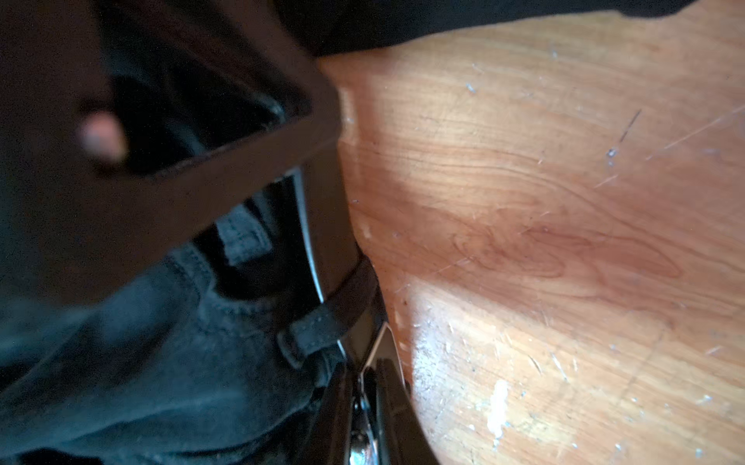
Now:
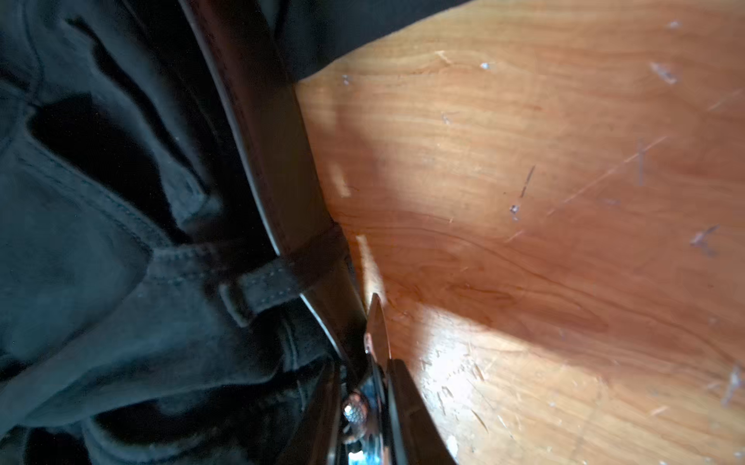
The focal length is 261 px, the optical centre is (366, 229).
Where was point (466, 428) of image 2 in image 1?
[519, 372]
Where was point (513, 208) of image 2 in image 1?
[610, 152]
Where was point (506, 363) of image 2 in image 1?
[573, 308]
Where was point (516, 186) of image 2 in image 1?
[617, 130]
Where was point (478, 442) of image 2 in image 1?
[530, 385]
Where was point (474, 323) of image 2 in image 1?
[547, 269]
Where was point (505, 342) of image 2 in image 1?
[576, 288]
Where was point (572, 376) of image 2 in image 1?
[638, 319]
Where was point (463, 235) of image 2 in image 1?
[551, 177]
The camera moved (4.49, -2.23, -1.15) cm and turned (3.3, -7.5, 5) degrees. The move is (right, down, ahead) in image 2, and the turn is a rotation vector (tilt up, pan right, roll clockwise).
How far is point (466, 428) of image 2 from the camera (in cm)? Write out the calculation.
In image 1: (519, 372)
Lens distortion: small, but non-square pixels can throw off triangulation
Depth ~ 11.5 cm
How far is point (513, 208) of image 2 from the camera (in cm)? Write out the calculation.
In image 1: (610, 152)
Lens distortion: small
Without the rotation = (610, 152) rotated by (-3.3, 7.5, -5) degrees = (669, 133)
Disparity in x = 669 - 513 = 156 px
Pixels from centre = 669 - 366 = 303 px
Depth = (focal length * move right - pixels from centre * move ahead) / disparity = (261 * 4.49 - 303 * (-1.15)) / 156 = (1171.89 - (-348.45)) / 156 = 1520.34 / 156 = 9.7 cm
